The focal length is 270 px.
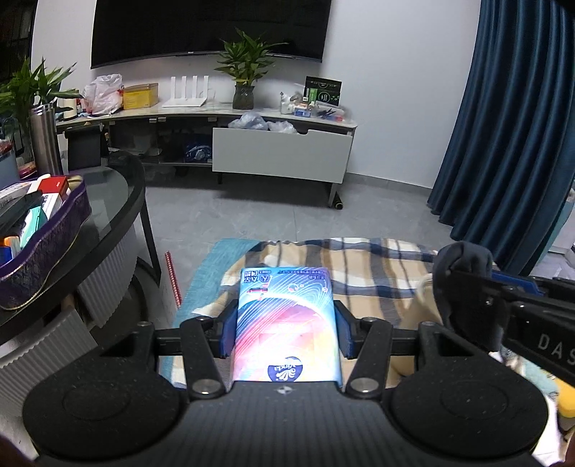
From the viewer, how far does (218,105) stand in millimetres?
1003

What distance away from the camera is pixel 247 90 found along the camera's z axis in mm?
934

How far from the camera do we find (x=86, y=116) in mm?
810

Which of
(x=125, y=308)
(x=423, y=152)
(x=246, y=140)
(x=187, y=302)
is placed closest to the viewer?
(x=187, y=302)

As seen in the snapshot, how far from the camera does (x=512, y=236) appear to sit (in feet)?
2.352

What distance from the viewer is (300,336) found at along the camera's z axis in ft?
0.358

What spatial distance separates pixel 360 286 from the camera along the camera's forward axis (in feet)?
1.068

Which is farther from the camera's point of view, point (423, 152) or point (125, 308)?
point (423, 152)

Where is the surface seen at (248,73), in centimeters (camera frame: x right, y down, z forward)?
(-16.0, -68.0, 87.7)

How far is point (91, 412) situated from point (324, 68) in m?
1.312

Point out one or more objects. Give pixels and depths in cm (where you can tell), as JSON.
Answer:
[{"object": "round glass table", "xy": [107, 201]}, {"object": "TV cabinet", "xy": [280, 150], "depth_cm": 91.9}, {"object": "plaid blanket", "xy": [359, 269], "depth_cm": 34.9}, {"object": "colourful tissue pack", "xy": [285, 323], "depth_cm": 11.3}]

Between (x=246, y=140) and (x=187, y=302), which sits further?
(x=246, y=140)

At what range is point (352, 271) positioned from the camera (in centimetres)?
34.5

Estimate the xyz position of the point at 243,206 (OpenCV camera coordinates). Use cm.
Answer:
(-19.1, -16.3, 107.9)

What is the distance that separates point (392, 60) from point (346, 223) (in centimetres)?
83.4

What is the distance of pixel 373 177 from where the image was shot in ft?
4.525

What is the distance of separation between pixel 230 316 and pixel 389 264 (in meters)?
0.304

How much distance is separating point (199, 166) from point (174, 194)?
0.192m
